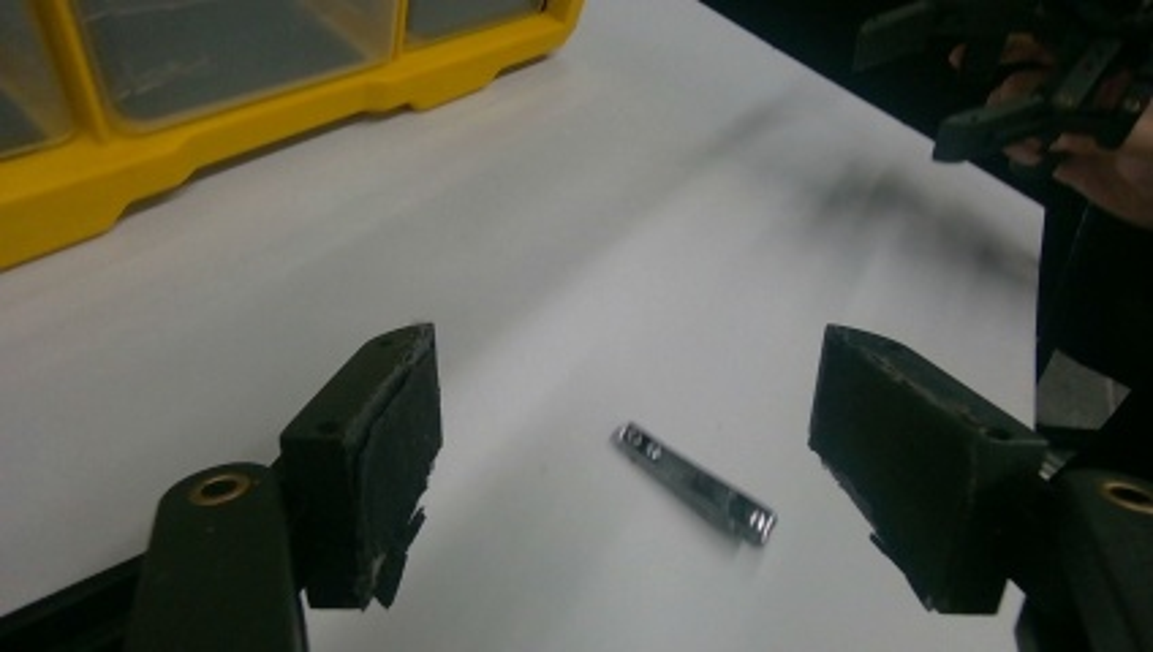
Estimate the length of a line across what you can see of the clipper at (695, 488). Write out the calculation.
True size ≈ 5.9 cm
Edges: (613, 437), (767, 534)
Apparent size = √((767 - 613)² + (534 - 437)²) = 182 px
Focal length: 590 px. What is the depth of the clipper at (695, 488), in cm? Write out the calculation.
Distance from the camera = focal length × true size / apparent size = 590 × 5.9 / 182 = 19.1 cm
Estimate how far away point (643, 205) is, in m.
0.297
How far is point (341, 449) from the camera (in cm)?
6.7
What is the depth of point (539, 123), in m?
0.313
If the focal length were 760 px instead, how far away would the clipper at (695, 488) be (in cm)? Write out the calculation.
Distance from the camera = focal length × true size / apparent size = 760 × 5.9 / 182 = 24.6 cm
